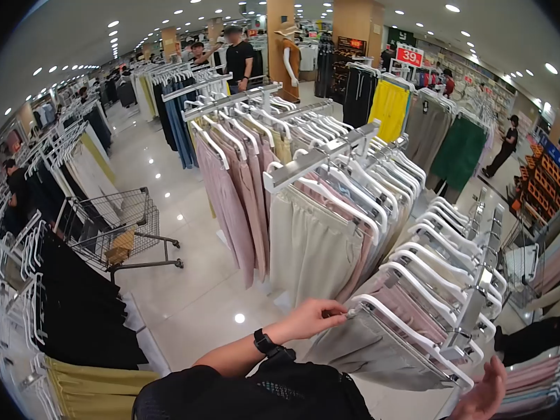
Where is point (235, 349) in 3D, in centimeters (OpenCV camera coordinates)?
(-9.3, 28.1, 36.3)

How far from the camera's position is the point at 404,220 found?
2.707ft

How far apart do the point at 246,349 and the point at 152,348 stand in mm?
1419

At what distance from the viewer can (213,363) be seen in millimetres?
344

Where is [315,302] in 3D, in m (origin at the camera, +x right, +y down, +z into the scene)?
(0.073, 0.194, 0.415)

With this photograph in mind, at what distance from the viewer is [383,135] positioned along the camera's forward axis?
1.794 meters

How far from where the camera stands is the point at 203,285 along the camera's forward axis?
1.695 meters

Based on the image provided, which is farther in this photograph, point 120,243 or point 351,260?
point 120,243

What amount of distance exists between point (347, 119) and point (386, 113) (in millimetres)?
522

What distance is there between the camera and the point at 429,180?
176.3cm

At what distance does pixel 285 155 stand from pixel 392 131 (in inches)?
58.60

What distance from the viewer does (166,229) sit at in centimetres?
195.7

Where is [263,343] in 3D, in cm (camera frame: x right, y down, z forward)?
(-3.6, 27.6, 38.3)

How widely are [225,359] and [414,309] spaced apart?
1.366 feet

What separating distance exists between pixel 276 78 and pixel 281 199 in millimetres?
2668

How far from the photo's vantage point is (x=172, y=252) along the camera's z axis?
1.767m

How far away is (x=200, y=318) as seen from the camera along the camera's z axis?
1.589m

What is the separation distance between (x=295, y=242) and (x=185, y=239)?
1.507 m

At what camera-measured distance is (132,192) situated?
1354mm
